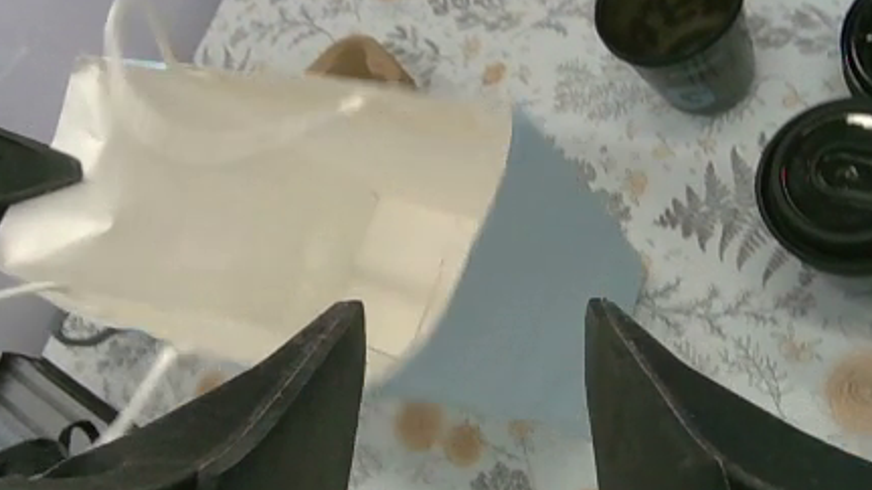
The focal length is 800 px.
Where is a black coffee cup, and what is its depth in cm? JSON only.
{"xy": [670, 5], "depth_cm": 52.5}
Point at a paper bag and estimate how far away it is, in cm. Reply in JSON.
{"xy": [243, 203], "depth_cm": 34.1}
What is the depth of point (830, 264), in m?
0.368
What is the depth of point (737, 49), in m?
0.470
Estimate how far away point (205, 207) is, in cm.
34.7
